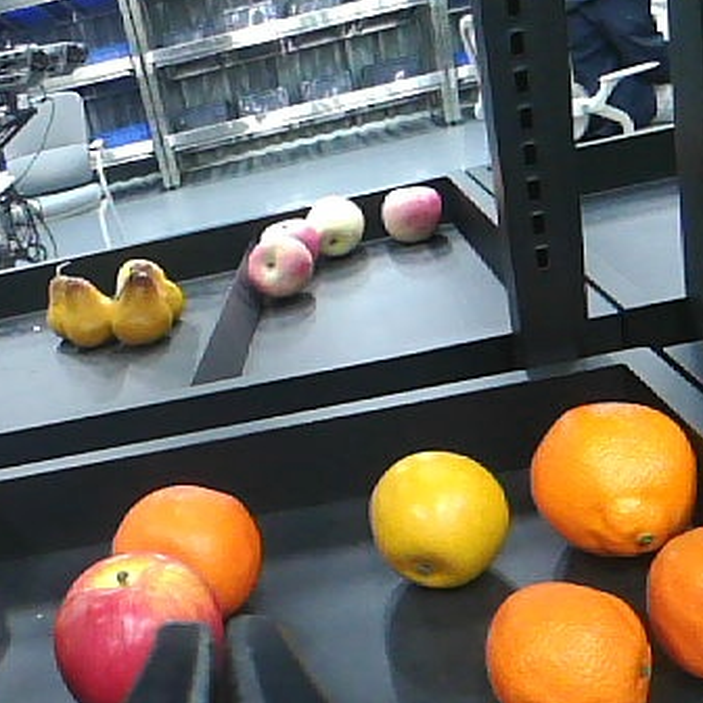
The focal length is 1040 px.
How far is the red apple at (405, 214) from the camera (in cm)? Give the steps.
Physical size ≈ 8.0 cm
Edges: (381, 214), (440, 214)
Size in pixels = 440 - 381 = 59 px
Distance = focal length * physical size / size in pixels = 1040 * 8.0 / 59 = 141.0 cm
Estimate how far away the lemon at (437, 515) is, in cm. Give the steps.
Physical size ≈ 8.5 cm
Edges: (389, 468), (487, 565)
Size in pixels = sqrt((487 - 389)^2 + (565 - 468)^2) = 138 px
Distance = focal length * physical size / size in pixels = 1040 * 8.5 / 138 = 64.1 cm
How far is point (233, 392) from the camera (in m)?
0.892
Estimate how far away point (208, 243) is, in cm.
152.0
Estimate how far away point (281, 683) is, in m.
0.100
